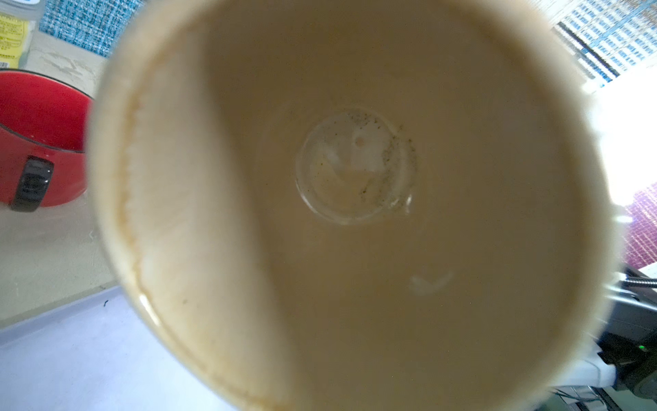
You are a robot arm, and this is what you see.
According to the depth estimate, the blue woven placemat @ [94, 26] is 0.406 m from the camera.
